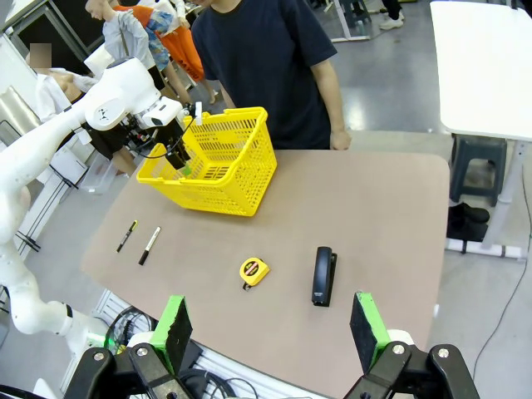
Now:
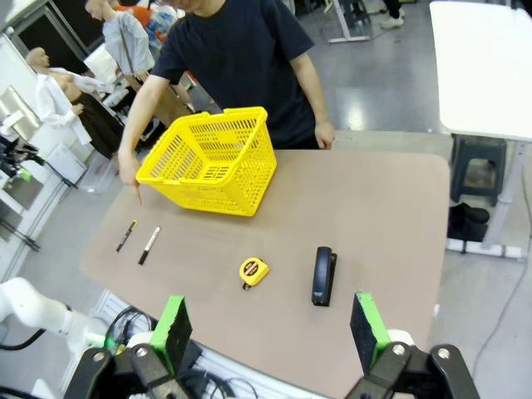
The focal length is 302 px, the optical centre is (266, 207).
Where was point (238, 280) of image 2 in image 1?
[239, 280]
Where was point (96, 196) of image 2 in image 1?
[96, 196]
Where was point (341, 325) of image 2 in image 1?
[341, 325]
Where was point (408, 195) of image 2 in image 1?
[408, 195]
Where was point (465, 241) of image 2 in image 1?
[465, 241]
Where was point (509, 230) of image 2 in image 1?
[509, 230]
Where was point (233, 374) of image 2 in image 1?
[233, 374]
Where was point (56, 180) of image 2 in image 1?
[56, 181]
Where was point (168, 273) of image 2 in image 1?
[168, 273]
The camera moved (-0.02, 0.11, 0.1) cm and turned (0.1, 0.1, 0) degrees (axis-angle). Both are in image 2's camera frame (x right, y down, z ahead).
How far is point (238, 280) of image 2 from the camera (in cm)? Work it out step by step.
Match in image 1: (239, 280)
Lens distortion: small
With the camera's turn undone = (239, 280) rotated by (-0.1, -0.1, 0) degrees = (238, 281)
Disparity in y = 281 - 280 = 1 px, too small to triangulate
Depth ~ 69.8 cm
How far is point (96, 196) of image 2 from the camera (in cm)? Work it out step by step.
Match in image 1: (96, 196)
Lens distortion: too large to triangulate
Depth ~ 313.6 cm
